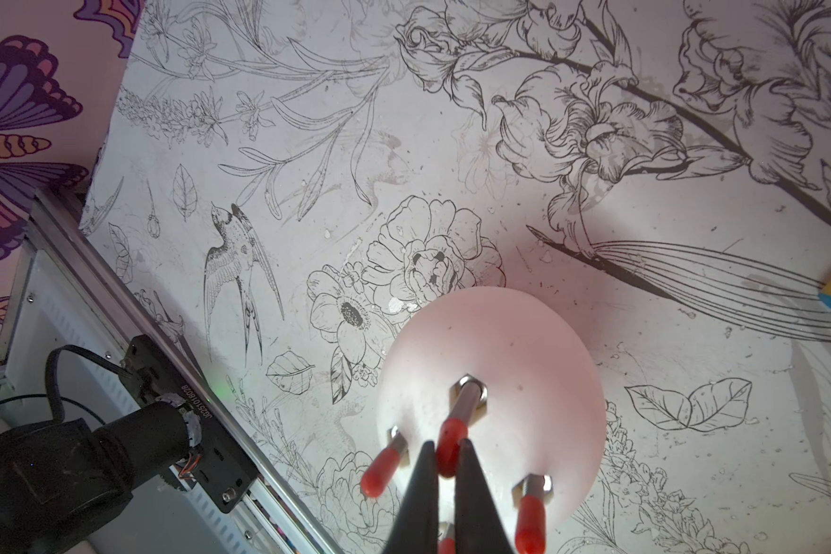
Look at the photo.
by how far is the small red rubbery sleeve at (530, 520) above or below the gripper axis in the wrist cam image
Answer in a sentence.
Answer:
To bring the jaws onto the small red rubbery sleeve at (530, 520) vertically in the wrist view, the gripper should travel 2.5 centimeters down.
Is the small red rubbery sleeve at (530, 520) located at the right of the gripper, in this picture? Yes or no?
Answer:
yes
